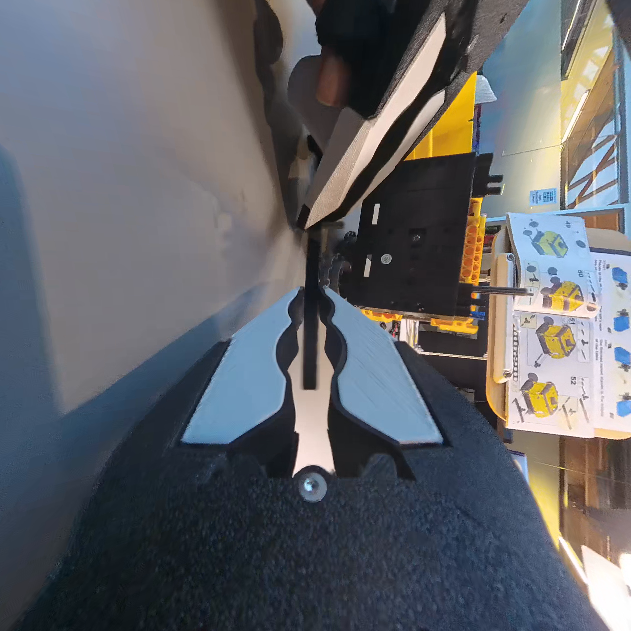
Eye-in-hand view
Out of the surface at (395, 373) and the open instruction booklet @ (560, 324), the one further from the camera is the open instruction booklet @ (560, 324).
Measured from the camera, the black block @ (410, 239) is 6.9 in away.
The camera depth at the surface at (333, 27) is 4.3 in.
